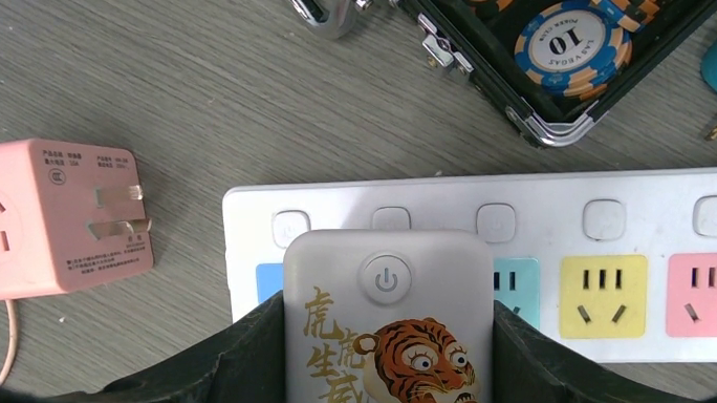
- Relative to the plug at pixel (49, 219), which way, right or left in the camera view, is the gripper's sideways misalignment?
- right
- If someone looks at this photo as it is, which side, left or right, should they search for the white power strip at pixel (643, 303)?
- right
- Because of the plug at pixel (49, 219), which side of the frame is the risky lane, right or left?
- left
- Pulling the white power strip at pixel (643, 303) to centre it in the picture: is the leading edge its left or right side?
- left
